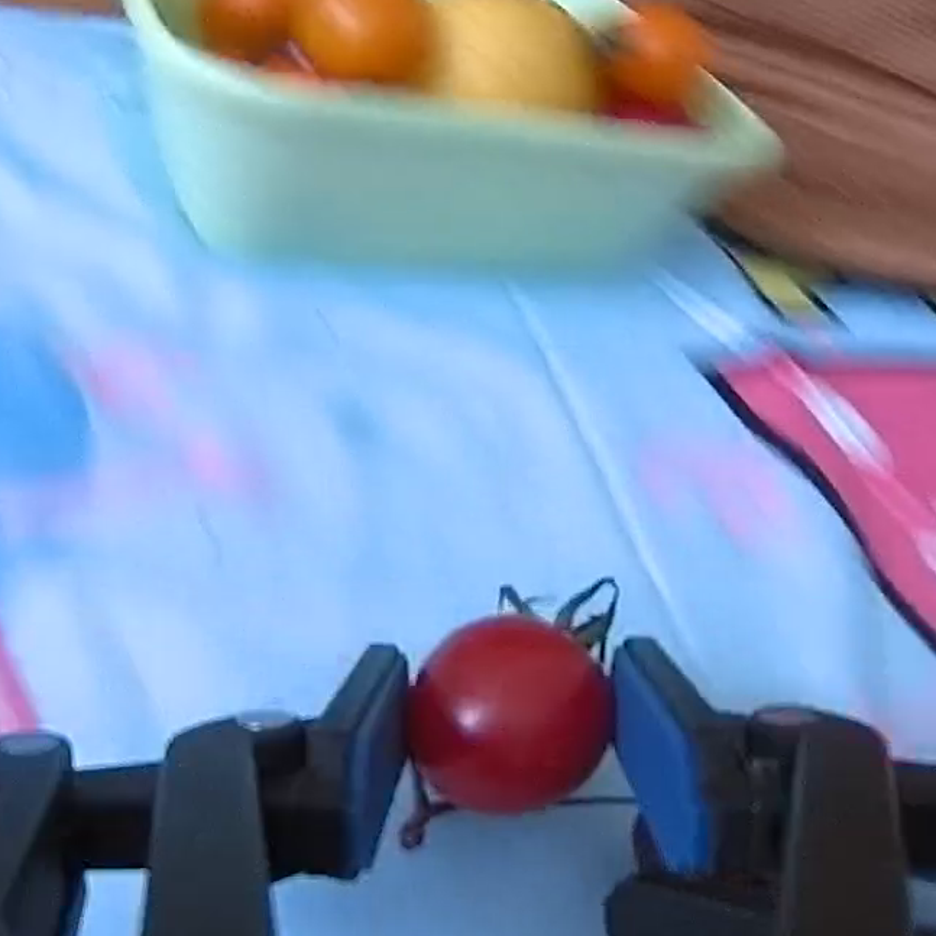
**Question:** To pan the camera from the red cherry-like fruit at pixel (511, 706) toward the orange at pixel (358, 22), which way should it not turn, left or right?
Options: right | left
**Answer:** right

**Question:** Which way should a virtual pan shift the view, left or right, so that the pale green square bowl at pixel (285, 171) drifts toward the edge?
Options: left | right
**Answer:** right

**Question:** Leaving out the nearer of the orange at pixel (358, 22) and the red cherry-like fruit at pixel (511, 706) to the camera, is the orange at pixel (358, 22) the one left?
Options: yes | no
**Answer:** yes

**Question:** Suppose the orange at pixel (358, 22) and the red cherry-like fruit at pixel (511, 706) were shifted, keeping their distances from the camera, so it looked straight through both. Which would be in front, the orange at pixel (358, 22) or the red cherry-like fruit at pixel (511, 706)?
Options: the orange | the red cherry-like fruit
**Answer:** the red cherry-like fruit

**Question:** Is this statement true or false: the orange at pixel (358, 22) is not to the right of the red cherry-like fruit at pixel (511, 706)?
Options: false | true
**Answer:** true

